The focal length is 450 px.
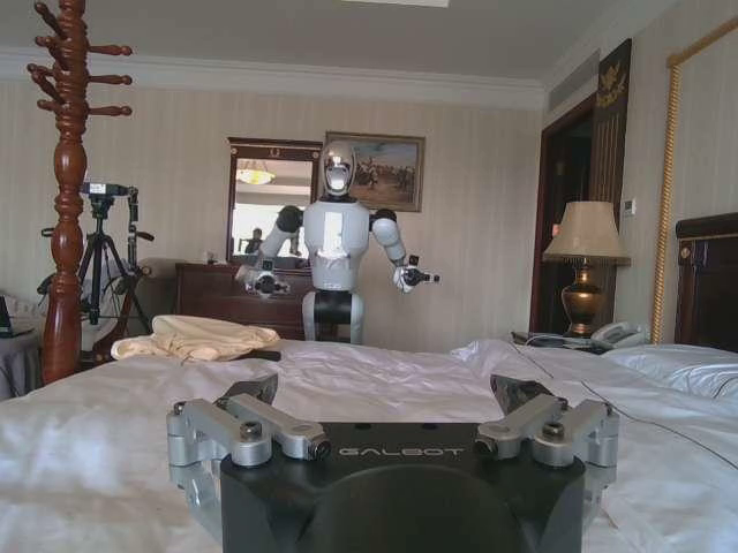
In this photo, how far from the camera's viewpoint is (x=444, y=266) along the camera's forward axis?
3.73 metres

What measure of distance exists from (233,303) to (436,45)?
234.2cm

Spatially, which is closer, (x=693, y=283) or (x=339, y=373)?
(x=339, y=373)

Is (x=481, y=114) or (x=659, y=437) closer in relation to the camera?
(x=659, y=437)

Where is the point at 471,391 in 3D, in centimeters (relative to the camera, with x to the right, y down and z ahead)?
(28.4, 29.5, 119.7)

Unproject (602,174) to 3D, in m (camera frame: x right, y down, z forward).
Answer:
(1.437, -0.638, 2.704)

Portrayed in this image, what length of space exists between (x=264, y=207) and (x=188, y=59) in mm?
1335

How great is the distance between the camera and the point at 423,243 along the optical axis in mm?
3725

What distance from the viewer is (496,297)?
12.268ft

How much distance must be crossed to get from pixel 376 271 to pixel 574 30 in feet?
7.09

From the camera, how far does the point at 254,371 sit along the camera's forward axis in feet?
4.11

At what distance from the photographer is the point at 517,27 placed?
289.3cm

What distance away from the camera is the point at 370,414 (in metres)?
0.94

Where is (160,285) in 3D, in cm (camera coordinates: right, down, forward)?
(-152.0, 3.8, 336.7)

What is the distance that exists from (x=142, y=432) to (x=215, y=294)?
8.568 feet

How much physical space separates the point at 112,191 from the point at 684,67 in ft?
8.90

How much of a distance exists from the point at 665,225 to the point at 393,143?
7.005 feet

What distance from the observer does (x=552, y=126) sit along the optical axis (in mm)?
3444

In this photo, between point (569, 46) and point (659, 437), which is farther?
point (569, 46)

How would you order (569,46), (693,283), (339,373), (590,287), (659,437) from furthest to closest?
(569,46), (590,287), (693,283), (339,373), (659,437)

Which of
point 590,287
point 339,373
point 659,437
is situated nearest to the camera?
point 659,437

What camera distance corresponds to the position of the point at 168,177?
3669 millimetres

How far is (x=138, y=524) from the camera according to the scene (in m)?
0.50
